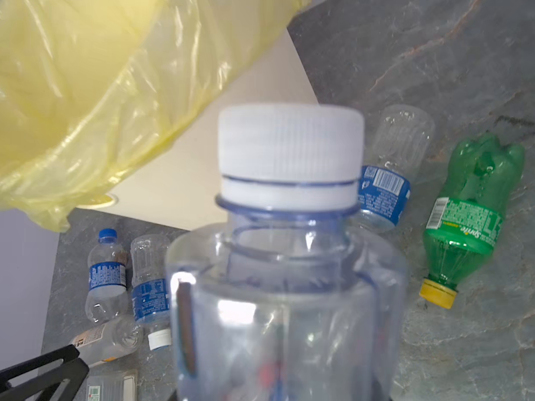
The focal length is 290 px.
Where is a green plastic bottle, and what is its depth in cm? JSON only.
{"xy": [486, 165], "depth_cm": 27.6}
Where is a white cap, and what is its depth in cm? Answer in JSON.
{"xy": [289, 147], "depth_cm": 5.4}
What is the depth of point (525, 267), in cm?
28.8
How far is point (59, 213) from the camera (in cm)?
19.9
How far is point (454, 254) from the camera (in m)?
0.274
